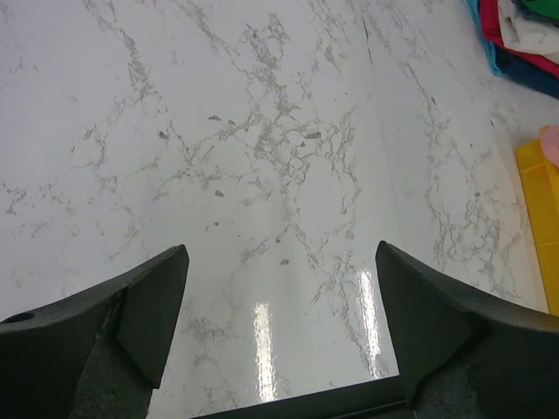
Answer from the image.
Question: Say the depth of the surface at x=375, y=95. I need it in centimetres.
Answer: 49.8 cm

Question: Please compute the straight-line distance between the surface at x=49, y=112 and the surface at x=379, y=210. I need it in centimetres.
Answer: 38.7 cm

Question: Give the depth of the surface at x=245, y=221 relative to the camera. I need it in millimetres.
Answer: 378 mm

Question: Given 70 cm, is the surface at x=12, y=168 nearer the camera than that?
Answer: yes

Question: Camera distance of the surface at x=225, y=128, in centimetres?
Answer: 39.7 cm

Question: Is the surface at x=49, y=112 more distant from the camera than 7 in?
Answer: yes

